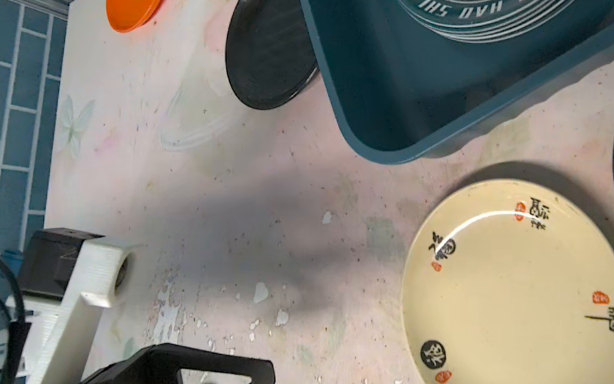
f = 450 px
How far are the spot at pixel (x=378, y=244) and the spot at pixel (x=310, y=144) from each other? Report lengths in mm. 115
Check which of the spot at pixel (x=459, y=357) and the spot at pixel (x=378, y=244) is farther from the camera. spot at pixel (x=378, y=244)
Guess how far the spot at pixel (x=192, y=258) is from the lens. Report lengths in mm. 538
